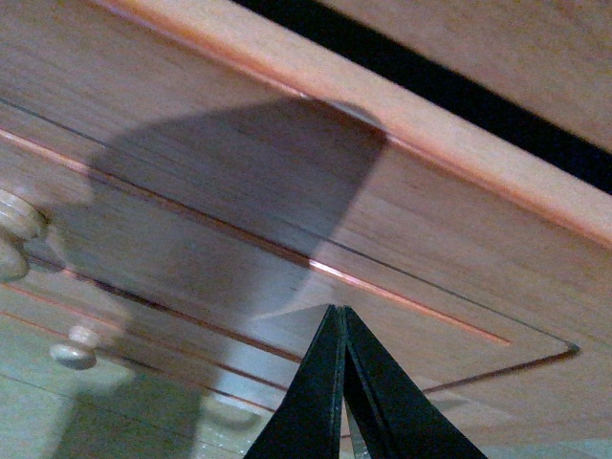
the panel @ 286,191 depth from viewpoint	6.8 centimetres.
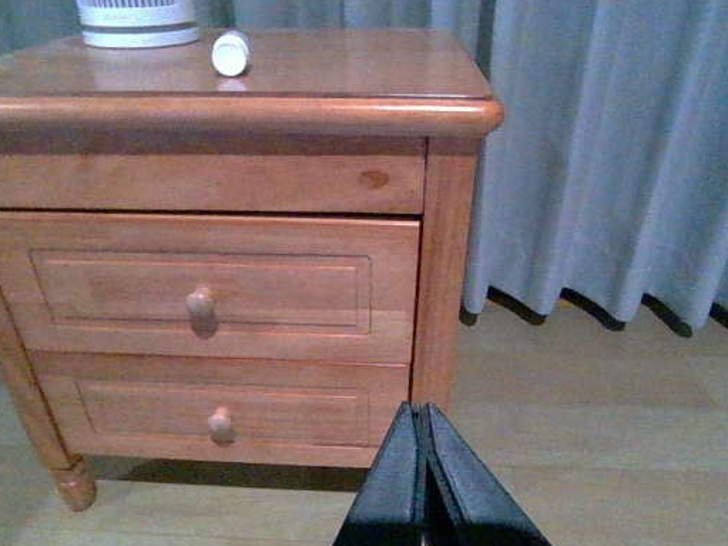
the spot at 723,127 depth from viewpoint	84.8 centimetres.
